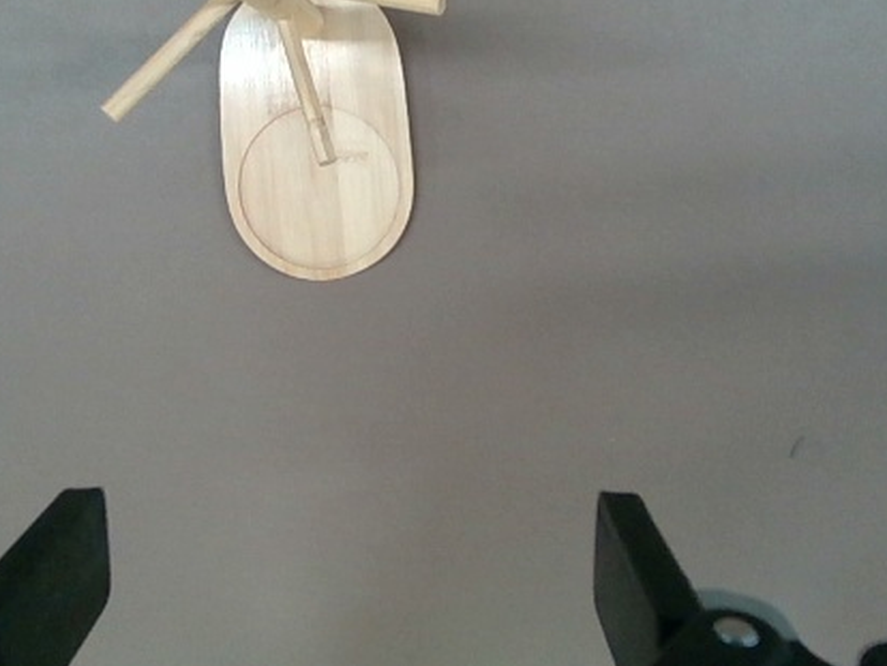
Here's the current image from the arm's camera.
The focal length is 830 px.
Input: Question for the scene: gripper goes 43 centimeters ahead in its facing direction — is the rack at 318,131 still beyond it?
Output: no
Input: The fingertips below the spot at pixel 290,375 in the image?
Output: yes
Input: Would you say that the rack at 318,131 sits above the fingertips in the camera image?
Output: yes
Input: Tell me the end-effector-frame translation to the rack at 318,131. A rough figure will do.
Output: 0.03 meters to the left, 0.09 meters up, 0.28 meters forward
